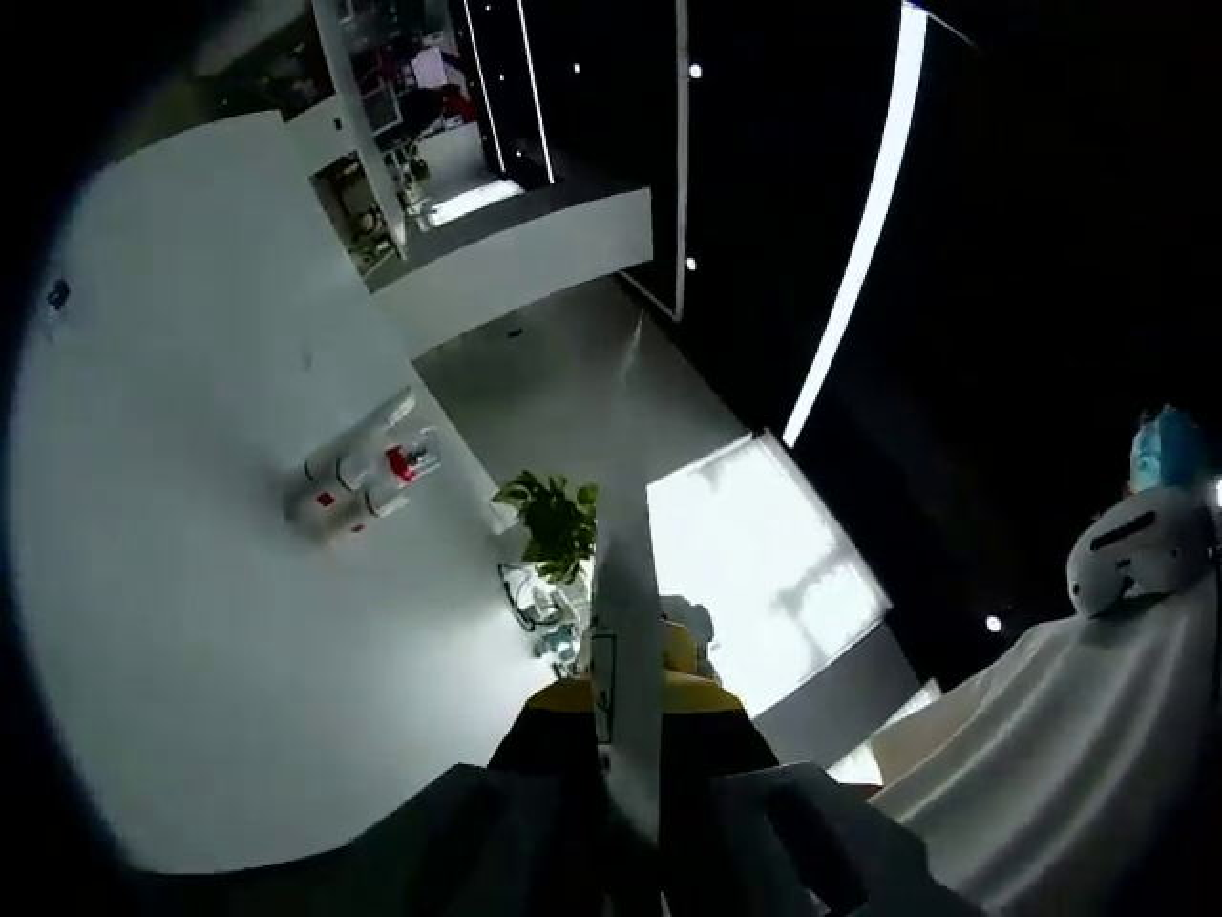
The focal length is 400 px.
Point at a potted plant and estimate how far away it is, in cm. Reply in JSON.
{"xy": [558, 520], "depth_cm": 124.2}
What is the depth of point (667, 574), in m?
2.644
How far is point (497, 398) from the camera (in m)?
3.134
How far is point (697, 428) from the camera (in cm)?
309.6
